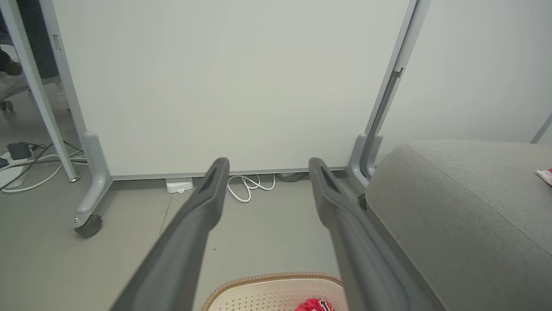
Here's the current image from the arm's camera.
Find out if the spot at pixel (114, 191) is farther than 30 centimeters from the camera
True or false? true
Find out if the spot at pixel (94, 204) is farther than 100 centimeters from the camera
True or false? false
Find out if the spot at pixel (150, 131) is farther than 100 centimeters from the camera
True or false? false
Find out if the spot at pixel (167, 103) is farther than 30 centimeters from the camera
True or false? true
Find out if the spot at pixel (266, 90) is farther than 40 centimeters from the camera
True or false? true
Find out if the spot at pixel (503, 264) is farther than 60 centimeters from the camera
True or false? false
